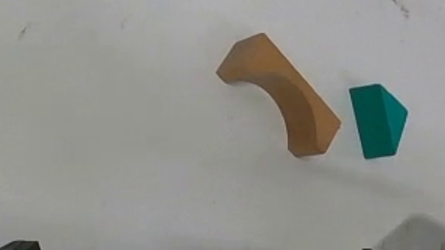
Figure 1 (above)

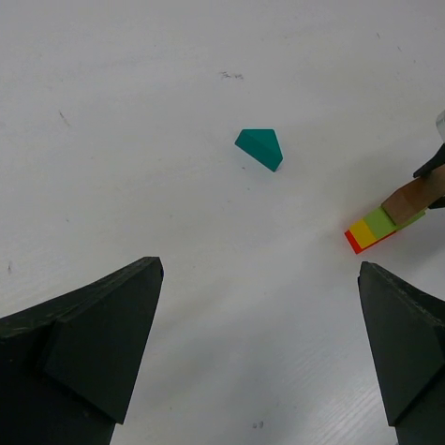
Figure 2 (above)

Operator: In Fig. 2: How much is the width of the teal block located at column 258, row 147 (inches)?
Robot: 1.3
